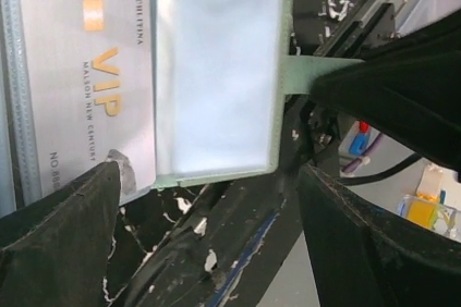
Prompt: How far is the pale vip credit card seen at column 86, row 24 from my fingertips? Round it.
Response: 7 cm

